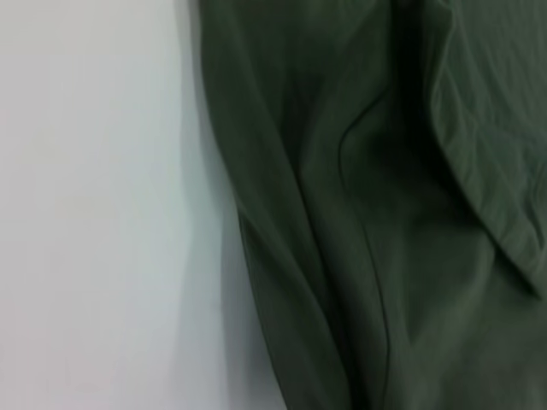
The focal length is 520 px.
How long would a straight line from the point at (122, 39) to the point at (376, 16) be? Measure in millimeters. Reply in plain English.
The estimated distance from the point at (376, 16) to the point at (122, 39) is 119 mm.
Out of the point at (83, 35) and the point at (376, 16), which one is the farther away? Reply in plain English.
Depth comparison of the point at (83, 35) and the point at (376, 16): the farther is the point at (376, 16).
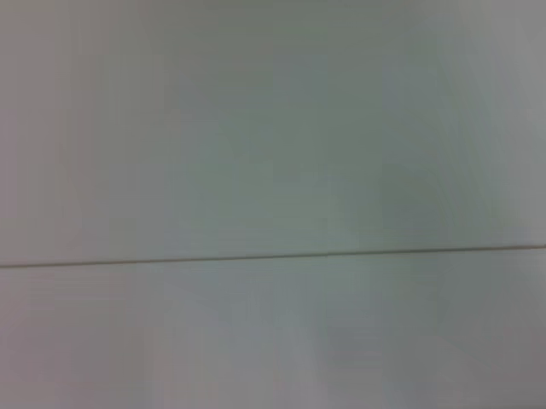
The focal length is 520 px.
How long would a straight line from the point at (386, 120) to the point at (198, 277) be? Measure in millimeters. Reply in plain English.
The estimated distance from the point at (198, 277) to the point at (386, 120) is 223 mm.
Out of the point at (279, 237) and the point at (203, 395), which one is the farther away? Reply in plain English.
Depth comparison of the point at (279, 237) and the point at (203, 395): the farther is the point at (279, 237).
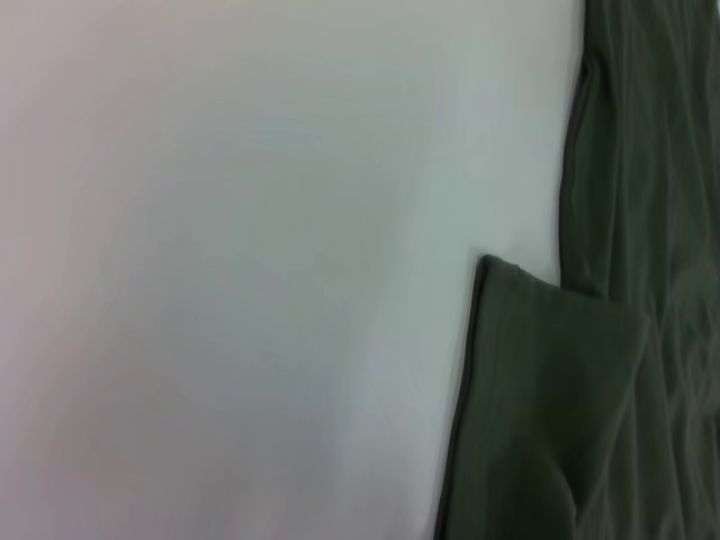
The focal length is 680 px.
How long would a straight line from the point at (188, 459) to the point at (428, 393) be? Measure in millimeters. Reply in plain English.
The estimated distance from the point at (428, 393) to the point at (188, 459) is 84 mm.
Out of the point at (568, 106) and the point at (116, 165), which one is the farther away? Reply in plain English.
Depth comparison of the point at (568, 106) and the point at (116, 165): the farther is the point at (568, 106).
